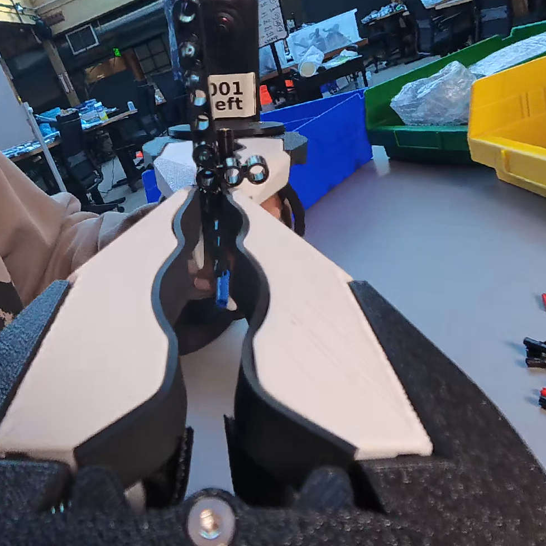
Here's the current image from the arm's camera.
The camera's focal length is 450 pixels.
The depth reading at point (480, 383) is 26.2 cm.
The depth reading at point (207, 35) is 25.6 cm.
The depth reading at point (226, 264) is 14.8 cm.
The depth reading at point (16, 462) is 6.0 cm.
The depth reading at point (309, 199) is 57.7 cm.
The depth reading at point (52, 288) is 8.7 cm.
